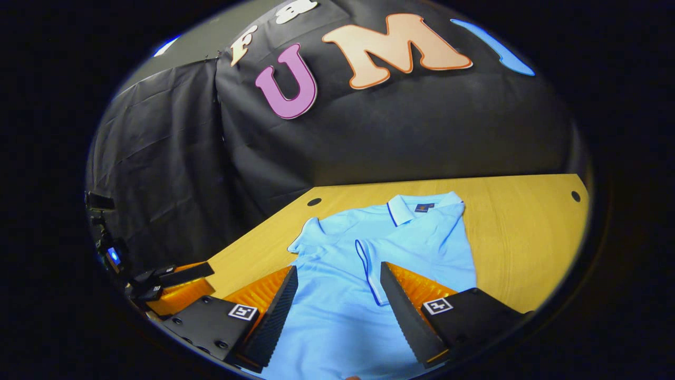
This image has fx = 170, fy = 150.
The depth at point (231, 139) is 0.741 m.
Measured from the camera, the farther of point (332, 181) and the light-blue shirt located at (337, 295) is point (332, 181).
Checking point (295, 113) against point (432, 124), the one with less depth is point (432, 124).
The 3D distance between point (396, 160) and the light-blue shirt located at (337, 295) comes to 0.422 m.
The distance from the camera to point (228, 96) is 0.601 m.
